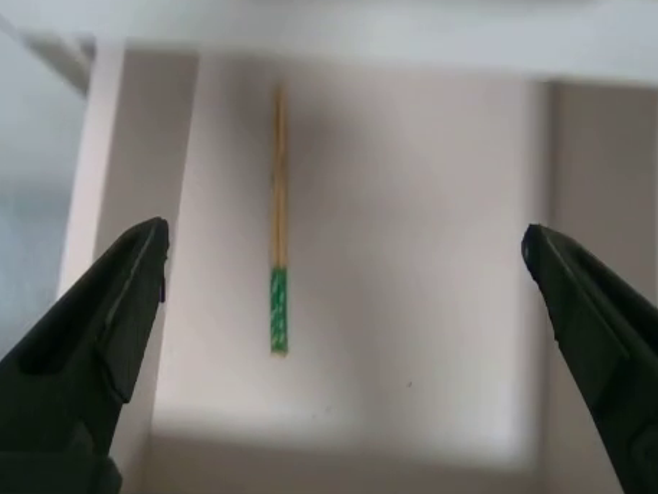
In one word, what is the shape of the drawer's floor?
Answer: Rectangular
Say the depth of the drawer at x=434, y=278.
Answer: 42.3cm
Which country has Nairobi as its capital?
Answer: Nairobi is the capital of Kenya.
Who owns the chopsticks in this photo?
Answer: The photo does not show who owns the chopsticks.
Compared with the spot at x=655, y=136, is the chopsticks at x=278, y=219 closer to the camera? Answer yes or no.
Answer: No
Estimate depth: the spot at x=268, y=293.
Answer: 43.0cm
Depth of the spot at x=400, y=389 from the viewer?
Answer: 41.1cm
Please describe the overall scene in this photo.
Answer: The photo looks down into an open, pale drawer that is nearly empty. A pair of light brown chopsticks with green patterned ends lies on its floor toward the left. Dark gripper fingers extend into view from the left and right edges.
